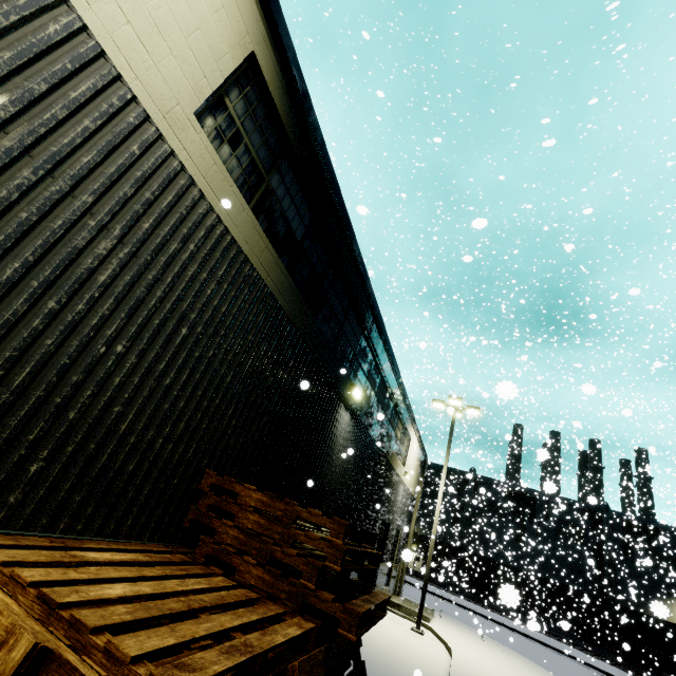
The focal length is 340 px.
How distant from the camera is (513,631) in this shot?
25.6m

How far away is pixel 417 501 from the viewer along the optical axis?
67.8 ft

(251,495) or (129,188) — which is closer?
(129,188)

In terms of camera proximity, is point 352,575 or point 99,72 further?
point 352,575

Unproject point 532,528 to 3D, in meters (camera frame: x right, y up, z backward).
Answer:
(27.60, -27.00, -47.88)

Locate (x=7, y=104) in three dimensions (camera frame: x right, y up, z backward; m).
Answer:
(-2.23, 1.58, -2.28)

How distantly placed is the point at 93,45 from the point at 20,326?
89.9 inches

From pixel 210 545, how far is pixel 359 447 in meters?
6.44

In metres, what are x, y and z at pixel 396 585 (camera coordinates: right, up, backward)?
(3.21, -13.58, -18.53)

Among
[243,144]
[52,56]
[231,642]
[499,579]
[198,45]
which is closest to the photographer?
[231,642]

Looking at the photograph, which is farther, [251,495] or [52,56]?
[251,495]

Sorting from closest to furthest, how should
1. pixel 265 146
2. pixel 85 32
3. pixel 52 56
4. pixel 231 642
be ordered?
1. pixel 231 642
2. pixel 52 56
3. pixel 85 32
4. pixel 265 146

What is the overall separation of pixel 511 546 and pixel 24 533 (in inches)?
2352

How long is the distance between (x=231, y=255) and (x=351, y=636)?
422cm

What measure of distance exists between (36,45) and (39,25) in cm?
15

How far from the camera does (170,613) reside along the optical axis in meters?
2.21

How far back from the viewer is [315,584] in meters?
3.29

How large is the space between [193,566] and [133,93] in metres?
4.53

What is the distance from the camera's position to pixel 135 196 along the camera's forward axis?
313 cm

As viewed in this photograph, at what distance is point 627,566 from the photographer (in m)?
43.4

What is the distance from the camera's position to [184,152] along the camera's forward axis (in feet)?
11.6

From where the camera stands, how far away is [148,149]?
319cm

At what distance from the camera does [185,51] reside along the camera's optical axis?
11.2 feet
